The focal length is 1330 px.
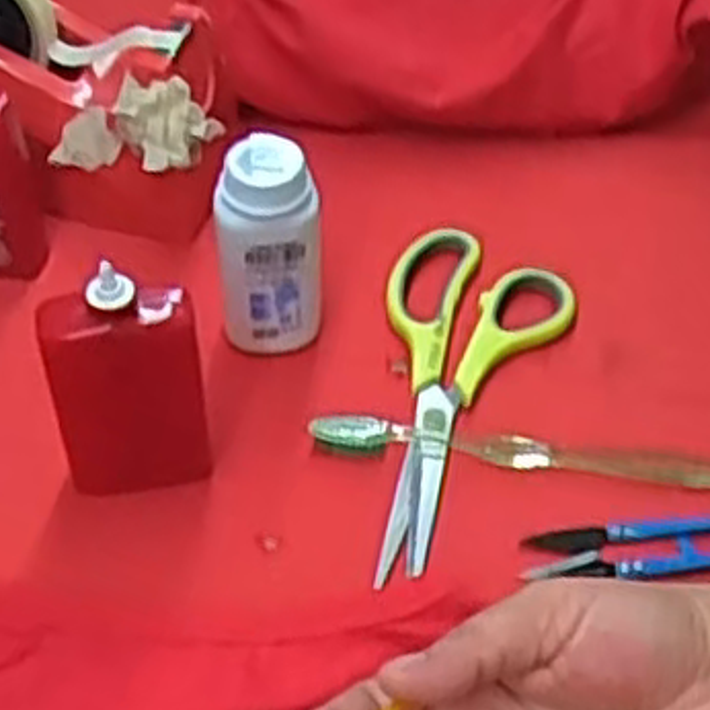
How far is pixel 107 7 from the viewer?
814mm

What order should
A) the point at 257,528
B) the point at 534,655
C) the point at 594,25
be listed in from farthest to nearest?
1. the point at 594,25
2. the point at 257,528
3. the point at 534,655

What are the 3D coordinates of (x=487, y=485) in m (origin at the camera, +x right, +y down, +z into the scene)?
(0.054, 0.053, 0.545)

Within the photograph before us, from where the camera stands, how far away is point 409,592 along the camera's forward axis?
1.654ft

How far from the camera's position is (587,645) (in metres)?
0.438

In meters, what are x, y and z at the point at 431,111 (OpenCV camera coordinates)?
(0.038, -0.122, 0.664)

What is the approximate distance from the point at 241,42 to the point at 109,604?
0.953 ft

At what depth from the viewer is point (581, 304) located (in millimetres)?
600

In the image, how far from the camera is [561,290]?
0.606 m

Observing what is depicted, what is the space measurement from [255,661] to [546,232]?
9.88 inches

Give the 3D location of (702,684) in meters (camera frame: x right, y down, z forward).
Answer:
(0.115, 0.109, 0.448)

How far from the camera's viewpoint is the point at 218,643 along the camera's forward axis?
496 mm

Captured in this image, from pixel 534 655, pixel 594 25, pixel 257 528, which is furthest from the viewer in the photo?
pixel 594 25

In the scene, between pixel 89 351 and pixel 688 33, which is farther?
pixel 688 33

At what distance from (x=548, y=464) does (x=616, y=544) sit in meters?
0.043

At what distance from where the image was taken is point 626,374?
58.2cm

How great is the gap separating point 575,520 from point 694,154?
235 millimetres

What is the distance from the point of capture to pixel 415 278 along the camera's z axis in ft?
2.007

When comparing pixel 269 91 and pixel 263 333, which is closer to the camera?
pixel 263 333

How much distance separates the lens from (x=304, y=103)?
671mm

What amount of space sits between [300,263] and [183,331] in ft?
0.302

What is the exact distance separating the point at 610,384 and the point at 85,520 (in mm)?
230

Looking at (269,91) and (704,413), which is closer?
(704,413)
